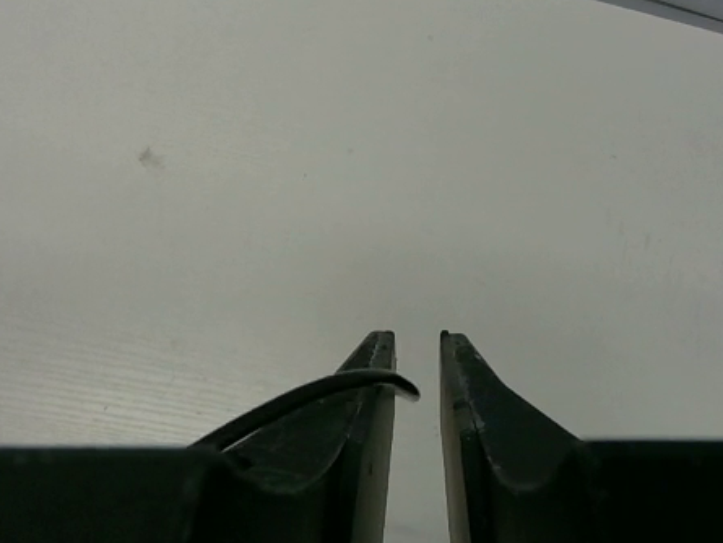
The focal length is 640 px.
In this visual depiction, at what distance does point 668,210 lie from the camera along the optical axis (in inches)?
19.18

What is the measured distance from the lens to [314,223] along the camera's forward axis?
45.3cm

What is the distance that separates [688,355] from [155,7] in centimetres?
48.2

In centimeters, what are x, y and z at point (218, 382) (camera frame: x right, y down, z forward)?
(-8.8, 6.9, 40.7)

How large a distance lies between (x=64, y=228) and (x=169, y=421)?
147 mm

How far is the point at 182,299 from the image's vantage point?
0.424m

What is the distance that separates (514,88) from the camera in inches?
20.28

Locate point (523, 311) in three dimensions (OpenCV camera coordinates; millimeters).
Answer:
(115, 28, 444)

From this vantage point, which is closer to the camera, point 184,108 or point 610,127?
point 184,108

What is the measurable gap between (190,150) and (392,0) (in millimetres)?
217

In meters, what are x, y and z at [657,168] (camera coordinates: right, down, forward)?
(0.241, -0.084, 0.501)

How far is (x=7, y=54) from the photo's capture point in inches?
18.80

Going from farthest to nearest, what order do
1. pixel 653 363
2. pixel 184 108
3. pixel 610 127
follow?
pixel 610 127 → pixel 184 108 → pixel 653 363

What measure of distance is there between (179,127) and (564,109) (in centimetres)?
30.2

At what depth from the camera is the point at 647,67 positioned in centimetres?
53.9

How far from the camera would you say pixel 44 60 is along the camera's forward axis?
1.570 ft

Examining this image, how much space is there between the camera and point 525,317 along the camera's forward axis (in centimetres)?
44.3

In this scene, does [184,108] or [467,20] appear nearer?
[184,108]

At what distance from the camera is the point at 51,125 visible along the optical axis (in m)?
0.460

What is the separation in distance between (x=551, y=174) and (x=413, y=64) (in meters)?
0.143

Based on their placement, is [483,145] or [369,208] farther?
[483,145]

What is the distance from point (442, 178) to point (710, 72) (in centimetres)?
28.5

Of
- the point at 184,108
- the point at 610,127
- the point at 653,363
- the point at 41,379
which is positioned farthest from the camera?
the point at 610,127
